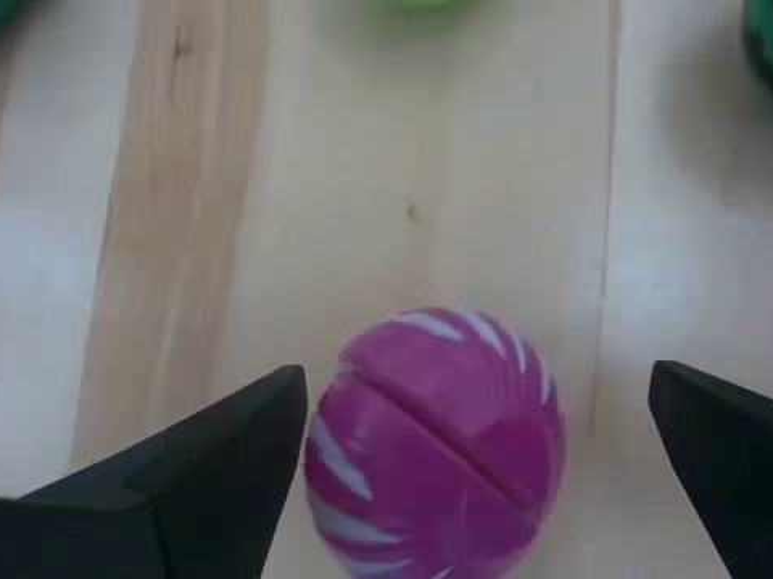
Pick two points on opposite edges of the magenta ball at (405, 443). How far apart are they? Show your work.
Physical span ≈ 4.6 cm
Edge pixels: (308, 443), (564, 443)
Span in pixels = 564 - 308 = 256 px
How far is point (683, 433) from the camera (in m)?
0.094
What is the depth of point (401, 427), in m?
0.082
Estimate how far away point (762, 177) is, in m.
0.127
